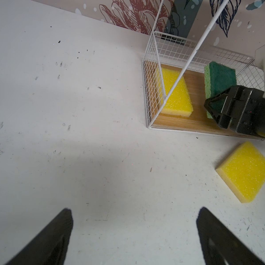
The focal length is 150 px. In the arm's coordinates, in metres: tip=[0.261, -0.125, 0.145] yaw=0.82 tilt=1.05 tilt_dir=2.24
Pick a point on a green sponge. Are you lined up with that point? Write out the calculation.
Green sponge: pixel (219, 78)
Going straight down, the gripper lands at: (106, 224)
Error right in the picture ≈ 0.206 m
Error up in the picture ≈ 0.244 m
Picture right, in the arm's axes = (cos(yaw), sin(yaw)) = (cos(0.82), sin(0.82)) = (0.682, 0.731)
Picture up, in the arm's axes = (-sin(yaw), cos(yaw)) = (-0.731, 0.682)
Move = error right * picture right + error up * picture up = 0.206 * (0.682, 0.731) + 0.244 * (-0.731, 0.682) = (-0.038, 0.317) m
New position = tip + move = (0.261, -0.125) + (-0.038, 0.317) = (0.223, 0.192) m
Distance to move = sqrt((-0.038)^2 + 0.317^2) = 0.319 m
Lined up (within 0.02 m)? 0.319 >= 0.02, so no
